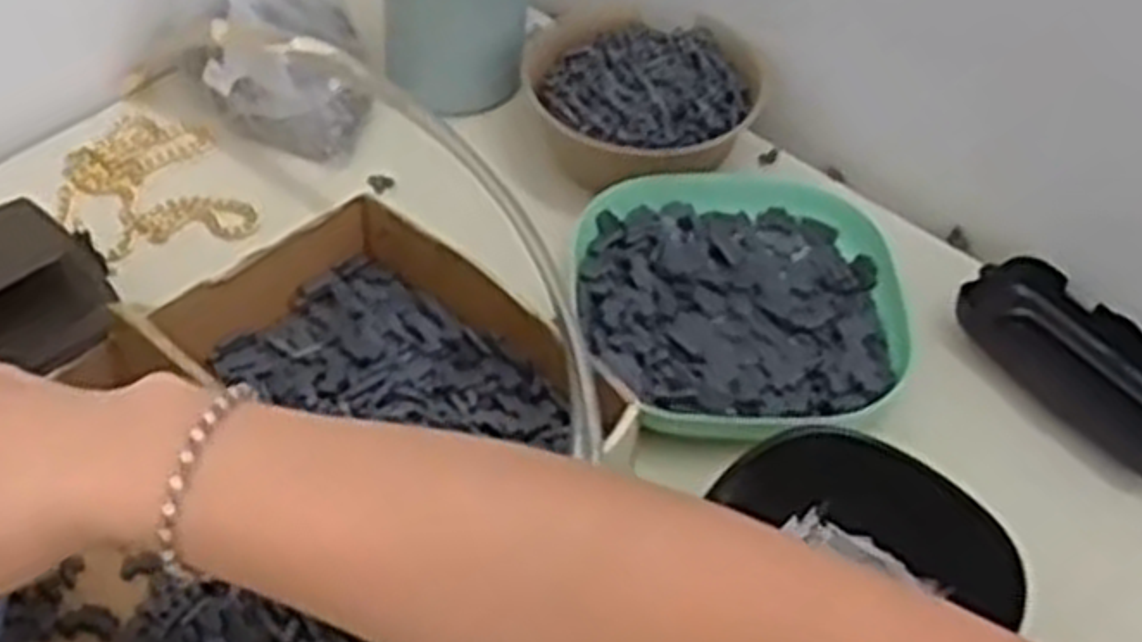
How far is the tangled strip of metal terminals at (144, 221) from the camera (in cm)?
64.0
